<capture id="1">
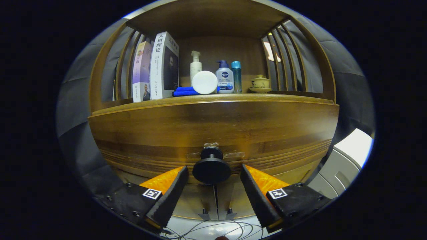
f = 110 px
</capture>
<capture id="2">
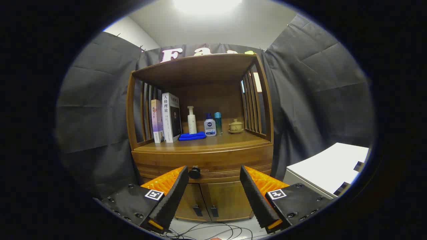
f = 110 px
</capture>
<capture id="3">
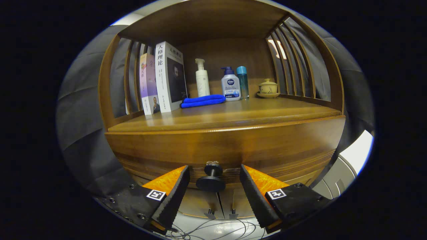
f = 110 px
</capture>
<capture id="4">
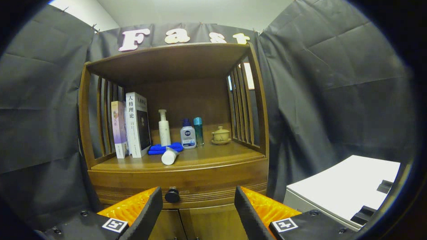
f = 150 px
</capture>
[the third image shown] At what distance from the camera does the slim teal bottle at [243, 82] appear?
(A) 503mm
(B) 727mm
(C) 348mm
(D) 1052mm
(C) 348mm
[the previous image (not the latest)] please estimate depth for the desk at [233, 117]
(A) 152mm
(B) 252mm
(A) 152mm
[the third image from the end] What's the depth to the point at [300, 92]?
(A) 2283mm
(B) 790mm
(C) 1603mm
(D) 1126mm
(B) 790mm
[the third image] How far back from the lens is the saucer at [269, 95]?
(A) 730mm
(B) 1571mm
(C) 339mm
(C) 339mm
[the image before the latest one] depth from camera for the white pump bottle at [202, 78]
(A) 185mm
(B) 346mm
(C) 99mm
(B) 346mm
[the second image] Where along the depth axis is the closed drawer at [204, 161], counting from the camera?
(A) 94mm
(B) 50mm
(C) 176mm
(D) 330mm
(D) 330mm
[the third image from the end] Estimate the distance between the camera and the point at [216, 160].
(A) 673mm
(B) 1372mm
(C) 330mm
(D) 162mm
(C) 330mm
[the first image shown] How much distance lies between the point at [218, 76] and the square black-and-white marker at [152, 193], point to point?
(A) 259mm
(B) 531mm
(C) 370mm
(C) 370mm
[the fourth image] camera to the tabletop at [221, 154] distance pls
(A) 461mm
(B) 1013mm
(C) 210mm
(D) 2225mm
(A) 461mm
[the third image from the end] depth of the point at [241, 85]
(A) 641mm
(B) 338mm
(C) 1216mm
(A) 641mm
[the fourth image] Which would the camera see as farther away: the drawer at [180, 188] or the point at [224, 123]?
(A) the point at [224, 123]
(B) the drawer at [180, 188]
(A) the point at [224, 123]
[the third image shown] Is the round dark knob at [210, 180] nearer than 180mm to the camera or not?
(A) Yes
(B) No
(A) Yes
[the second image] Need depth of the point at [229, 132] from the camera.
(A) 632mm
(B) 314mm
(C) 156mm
(A) 632mm
